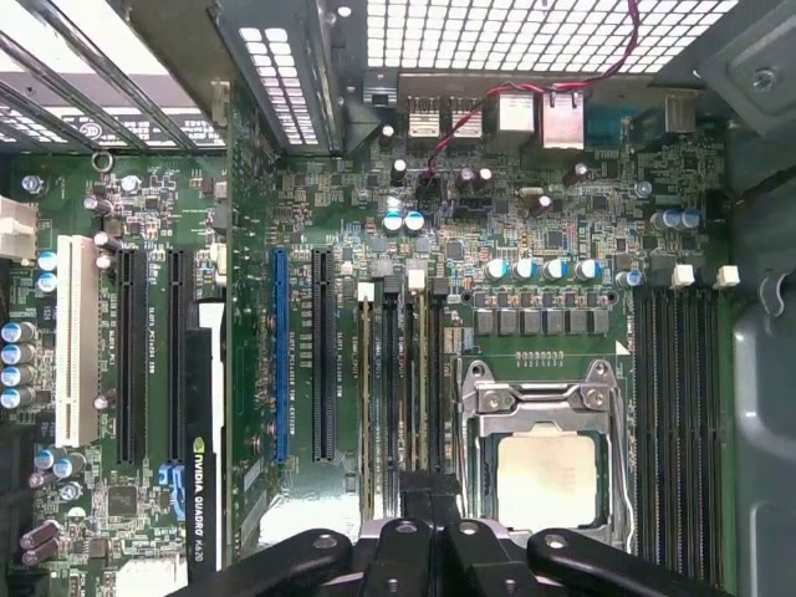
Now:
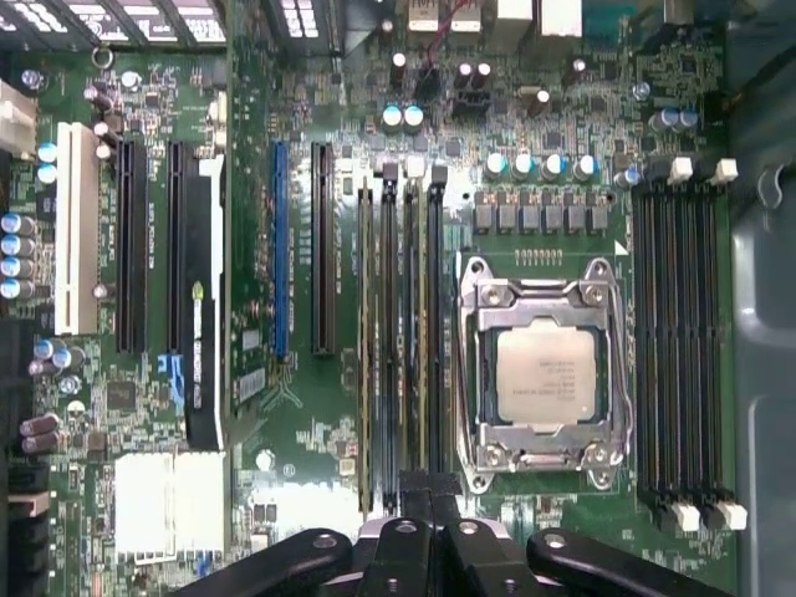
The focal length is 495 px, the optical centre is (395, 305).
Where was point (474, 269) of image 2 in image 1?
[475, 371]
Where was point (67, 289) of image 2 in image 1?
[68, 402]
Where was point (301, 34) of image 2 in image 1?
[301, 141]
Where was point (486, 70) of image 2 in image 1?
[488, 174]
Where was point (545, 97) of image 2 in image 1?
[547, 202]
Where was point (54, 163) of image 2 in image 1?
[54, 272]
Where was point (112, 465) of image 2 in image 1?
[113, 572]
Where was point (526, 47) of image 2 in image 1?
[528, 149]
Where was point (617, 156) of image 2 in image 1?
[619, 255]
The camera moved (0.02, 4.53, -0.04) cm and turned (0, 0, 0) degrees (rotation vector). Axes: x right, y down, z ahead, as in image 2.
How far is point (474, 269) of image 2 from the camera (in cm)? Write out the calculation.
Match in image 1: (475, 371)
Lens distortion: small
Corrected for the turn = (475, 371) rotated by (0, 0, 0) degrees = (475, 371)
Shift in y = 371 - 269 = 102 px
Pixels from centre = 371 - 305 = 66 px
Depth = (focal length * move down - pixels from centre * move ahead) / shift = (495 * 4.53 - 66 * (-0.04)) / 102 = (2242.35 - (-2.64)) / 102 = 2244.99 / 102 = 22.0 cm
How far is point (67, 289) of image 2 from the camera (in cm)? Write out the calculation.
Match in image 1: (68, 402)
Lens distortion: small
Corrected for the turn = (68, 402) rotated by (0, 0, 0) degrees = (68, 402)
Shift in y = 402 - 289 = 113 px
Pixels from centre = 402 - 305 = 97 px
Depth = (focal length * move down - pixels from centre * move ahead) / shift = (495 * 4.53 - 97 * (-0.04)) / 113 = (2242.35 - (-3.88)) / 113 = 2246.23 / 113 = 19.9 cm
